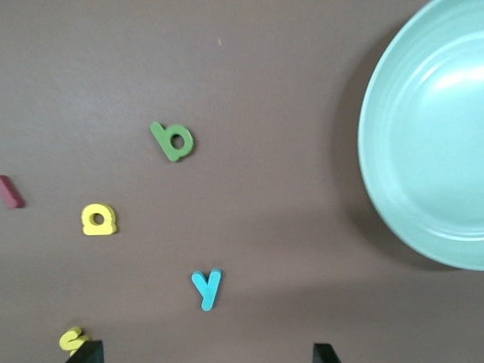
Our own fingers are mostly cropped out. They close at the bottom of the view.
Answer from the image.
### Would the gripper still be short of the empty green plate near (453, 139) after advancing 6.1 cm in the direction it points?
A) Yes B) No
A

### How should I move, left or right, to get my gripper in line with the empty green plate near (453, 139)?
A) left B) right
B

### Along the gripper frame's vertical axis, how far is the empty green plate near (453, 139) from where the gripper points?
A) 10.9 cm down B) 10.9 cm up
B

